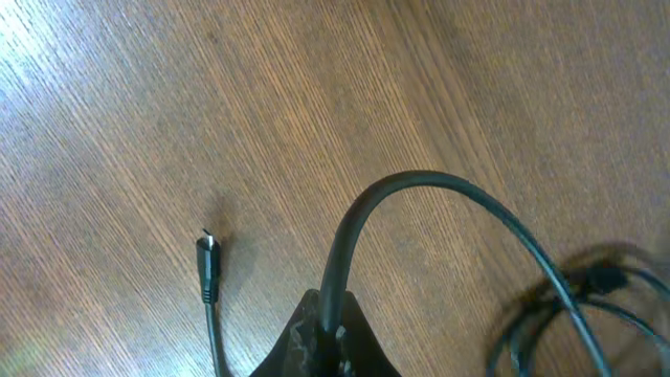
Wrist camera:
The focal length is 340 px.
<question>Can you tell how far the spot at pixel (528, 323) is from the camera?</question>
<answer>Approximately 23.8 centimeters.</answer>
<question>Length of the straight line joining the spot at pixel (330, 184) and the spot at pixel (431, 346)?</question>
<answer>Approximately 13.2 centimeters.</answer>
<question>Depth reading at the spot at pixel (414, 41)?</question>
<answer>Approximately 20.0 centimeters.</answer>
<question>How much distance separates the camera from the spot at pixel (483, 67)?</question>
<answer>Approximately 20.8 centimeters.</answer>
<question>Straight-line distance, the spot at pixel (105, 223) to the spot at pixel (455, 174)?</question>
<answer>Approximately 21.2 centimeters.</answer>
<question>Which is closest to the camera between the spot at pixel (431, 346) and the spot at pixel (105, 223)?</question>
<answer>The spot at pixel (105, 223).</answer>
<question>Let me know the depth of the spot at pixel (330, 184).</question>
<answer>Approximately 20.6 centimeters.</answer>
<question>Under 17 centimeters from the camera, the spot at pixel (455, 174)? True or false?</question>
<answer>False.</answer>
